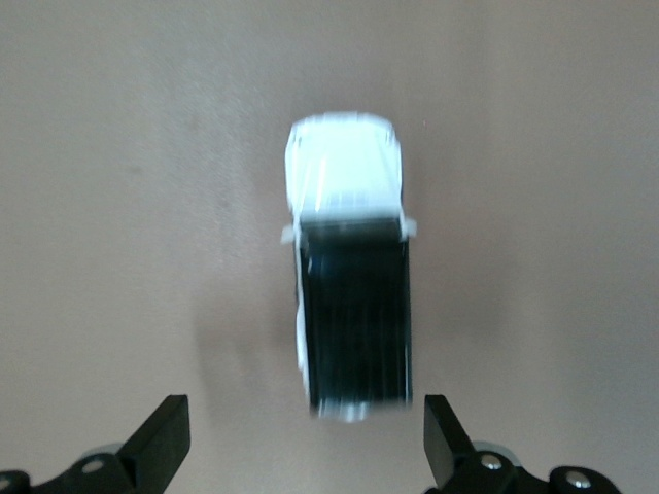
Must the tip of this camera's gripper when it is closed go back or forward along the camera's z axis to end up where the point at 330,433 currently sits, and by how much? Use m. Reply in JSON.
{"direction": "forward", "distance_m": 0.048}

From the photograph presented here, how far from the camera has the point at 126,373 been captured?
202mm

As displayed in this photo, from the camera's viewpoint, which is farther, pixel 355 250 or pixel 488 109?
pixel 488 109

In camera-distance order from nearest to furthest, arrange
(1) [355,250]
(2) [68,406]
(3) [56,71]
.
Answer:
1. (1) [355,250]
2. (3) [56,71]
3. (2) [68,406]

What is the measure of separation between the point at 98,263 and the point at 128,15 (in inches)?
4.56

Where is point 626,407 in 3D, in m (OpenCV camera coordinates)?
(0.162, 0.086, 0.218)

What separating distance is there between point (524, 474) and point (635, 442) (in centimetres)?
17.4

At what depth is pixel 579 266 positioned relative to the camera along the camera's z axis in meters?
0.206

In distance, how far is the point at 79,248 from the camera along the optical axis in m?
0.192

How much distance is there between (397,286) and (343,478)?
0.134 m

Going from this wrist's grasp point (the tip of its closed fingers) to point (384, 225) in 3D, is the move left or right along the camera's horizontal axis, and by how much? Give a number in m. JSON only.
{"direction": "right", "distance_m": 0.029}

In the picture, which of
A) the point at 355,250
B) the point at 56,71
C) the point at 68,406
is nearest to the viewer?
the point at 355,250

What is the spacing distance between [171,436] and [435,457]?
0.089 m

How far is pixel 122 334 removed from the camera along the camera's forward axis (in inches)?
7.86

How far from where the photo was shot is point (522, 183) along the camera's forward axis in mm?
198

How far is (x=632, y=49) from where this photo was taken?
191mm

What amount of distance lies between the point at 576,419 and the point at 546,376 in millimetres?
32

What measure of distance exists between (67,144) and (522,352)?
0.818 feet

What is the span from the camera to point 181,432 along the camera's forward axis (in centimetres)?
14.3

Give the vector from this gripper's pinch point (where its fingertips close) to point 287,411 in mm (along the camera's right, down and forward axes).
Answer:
(-13, 22, 45)

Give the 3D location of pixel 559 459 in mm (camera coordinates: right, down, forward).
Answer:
(127, 116, 221)

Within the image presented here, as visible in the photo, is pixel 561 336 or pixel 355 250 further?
pixel 561 336

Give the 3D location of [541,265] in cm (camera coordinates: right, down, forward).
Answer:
(10.7, 0.7, 20.5)

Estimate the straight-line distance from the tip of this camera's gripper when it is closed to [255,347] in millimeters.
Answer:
51

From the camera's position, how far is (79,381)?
7.94 inches

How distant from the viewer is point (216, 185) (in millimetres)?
192

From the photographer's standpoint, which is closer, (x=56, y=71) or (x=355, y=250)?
(x=355, y=250)
